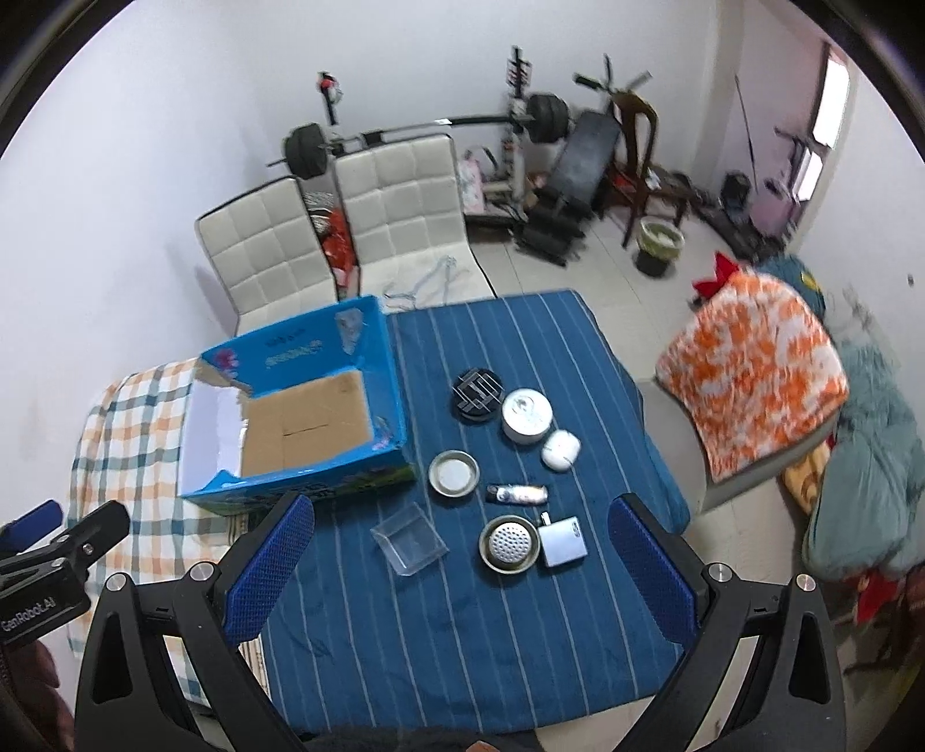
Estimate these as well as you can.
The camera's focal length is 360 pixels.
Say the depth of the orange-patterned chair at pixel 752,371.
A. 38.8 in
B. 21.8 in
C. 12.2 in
B.
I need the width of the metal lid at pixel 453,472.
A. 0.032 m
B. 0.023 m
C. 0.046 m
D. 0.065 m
D.
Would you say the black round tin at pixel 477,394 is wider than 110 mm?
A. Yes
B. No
B.
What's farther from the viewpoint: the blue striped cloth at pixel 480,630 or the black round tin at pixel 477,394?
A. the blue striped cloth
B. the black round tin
B.
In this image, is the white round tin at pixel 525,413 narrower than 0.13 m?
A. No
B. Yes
B.
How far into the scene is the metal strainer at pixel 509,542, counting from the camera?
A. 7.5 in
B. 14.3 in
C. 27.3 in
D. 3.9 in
B.
